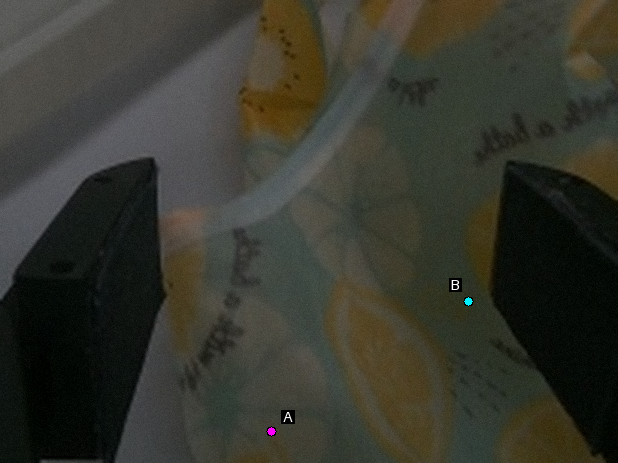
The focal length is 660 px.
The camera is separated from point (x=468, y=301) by 15 centimetres.
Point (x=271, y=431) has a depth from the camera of 13 centimetres.
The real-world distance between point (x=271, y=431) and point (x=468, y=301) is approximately 5 centimetres.
